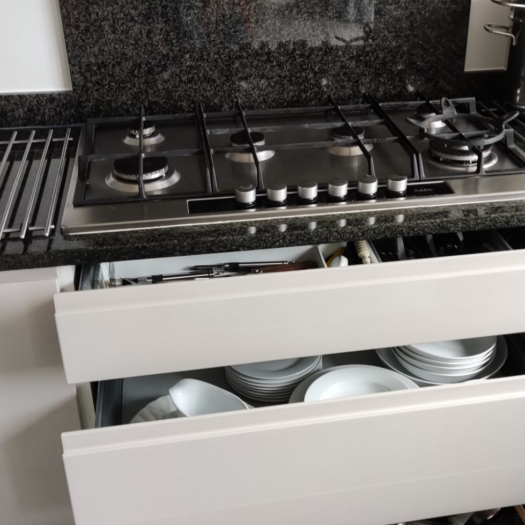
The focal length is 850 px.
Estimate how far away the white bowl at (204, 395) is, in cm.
144.0
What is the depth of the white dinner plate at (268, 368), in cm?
148.9
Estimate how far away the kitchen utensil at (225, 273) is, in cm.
149.0
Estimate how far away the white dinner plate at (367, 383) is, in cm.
148.8
